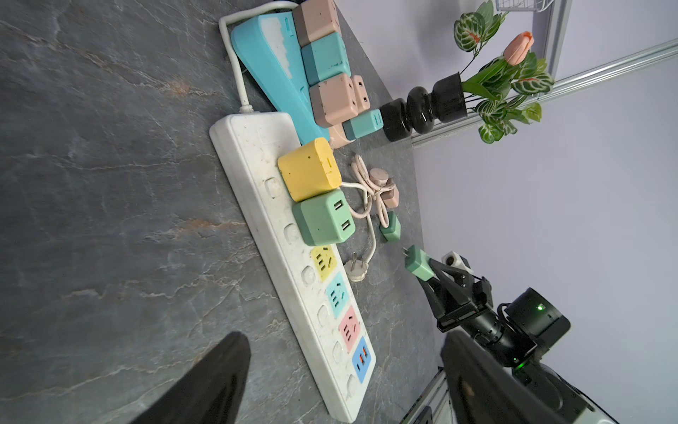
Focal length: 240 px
Prompt: From this photo, how wide is the yellow plug at column 309, row 170? Spell it out.
Response: five centimetres

Prompt: What's the distance to the white power strip from the camera position? Spell it out.
Response: twenty centimetres

